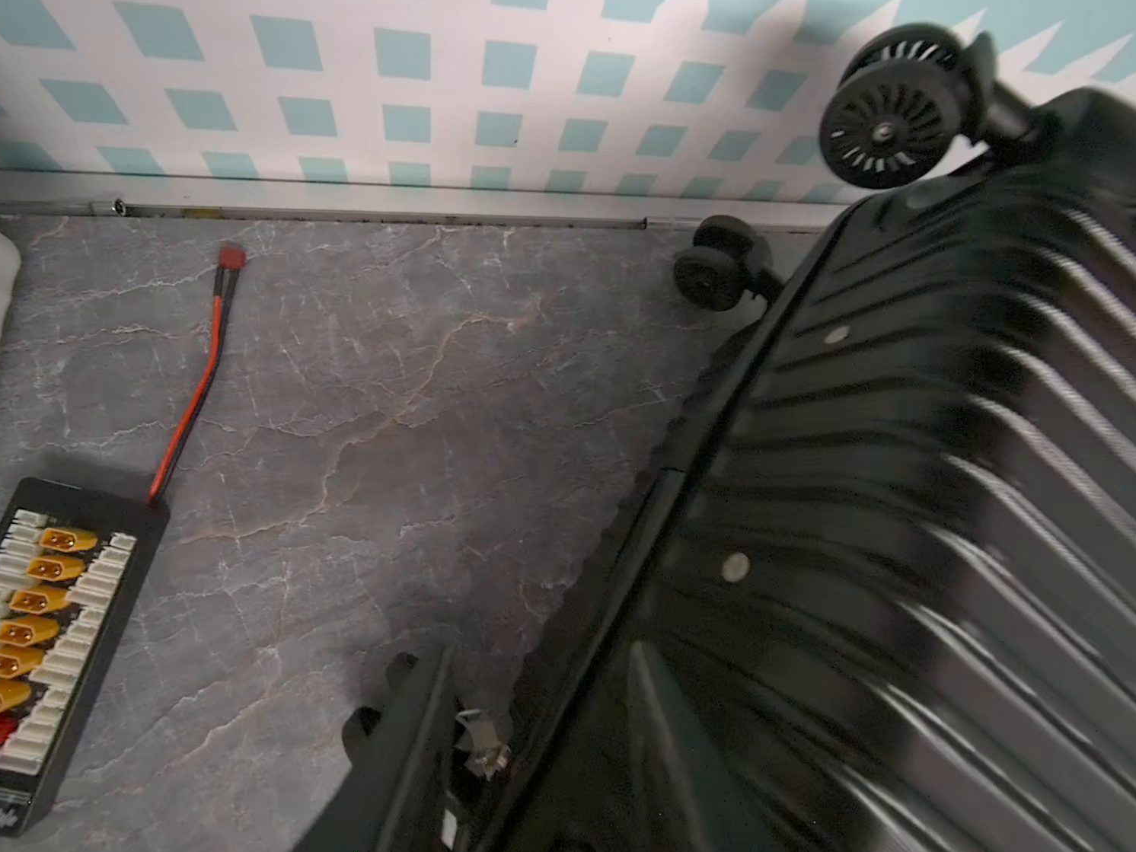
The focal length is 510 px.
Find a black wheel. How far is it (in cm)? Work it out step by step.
Position in the image: (891, 116)
Endpoints: (837, 91), (943, 156)
Size in the image = √((943 − 837)² + (156 − 91)²) = 124 px
True size ≈ 5.1 cm
Distance = focal length × true size / size in the image = 510 × 5.1 / 124 = 21.0 cm
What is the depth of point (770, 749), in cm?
12.3
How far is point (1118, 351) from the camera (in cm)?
15.4
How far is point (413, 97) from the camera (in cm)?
30.8
